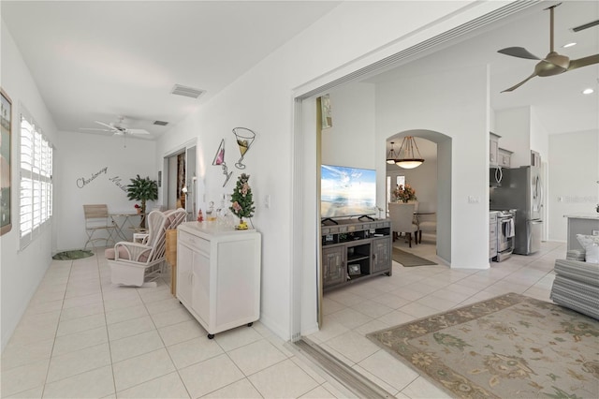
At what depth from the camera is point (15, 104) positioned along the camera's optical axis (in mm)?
2768

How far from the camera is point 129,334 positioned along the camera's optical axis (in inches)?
104

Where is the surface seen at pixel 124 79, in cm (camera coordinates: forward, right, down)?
(353, -213, -146)

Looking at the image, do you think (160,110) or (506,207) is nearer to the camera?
(160,110)

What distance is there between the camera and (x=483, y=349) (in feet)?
7.79

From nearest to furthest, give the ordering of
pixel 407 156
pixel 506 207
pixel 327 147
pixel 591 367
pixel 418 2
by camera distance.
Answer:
pixel 418 2, pixel 591 367, pixel 327 147, pixel 506 207, pixel 407 156

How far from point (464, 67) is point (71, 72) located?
5.62 metres

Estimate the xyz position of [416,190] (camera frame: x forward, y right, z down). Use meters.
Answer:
(10.02, 4.02, -0.31)

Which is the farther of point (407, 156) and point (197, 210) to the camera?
point (407, 156)

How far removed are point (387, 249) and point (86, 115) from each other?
5.68 m

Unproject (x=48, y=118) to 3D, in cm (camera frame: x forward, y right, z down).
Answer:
(491, -425, -137)

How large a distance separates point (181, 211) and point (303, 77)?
2.65 metres

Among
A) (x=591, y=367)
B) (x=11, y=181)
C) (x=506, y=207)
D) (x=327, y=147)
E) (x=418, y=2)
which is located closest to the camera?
(x=418, y=2)

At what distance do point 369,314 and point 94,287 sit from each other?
3.64 meters

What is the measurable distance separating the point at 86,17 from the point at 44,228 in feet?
11.8

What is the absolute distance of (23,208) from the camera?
3.14 metres

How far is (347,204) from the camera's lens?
13.4 ft

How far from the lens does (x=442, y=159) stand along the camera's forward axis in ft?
17.5

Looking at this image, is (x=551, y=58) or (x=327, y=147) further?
(x=327, y=147)

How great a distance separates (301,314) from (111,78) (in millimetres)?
3499

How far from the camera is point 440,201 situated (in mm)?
5309

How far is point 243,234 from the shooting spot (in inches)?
110

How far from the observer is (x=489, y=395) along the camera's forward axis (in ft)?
6.03
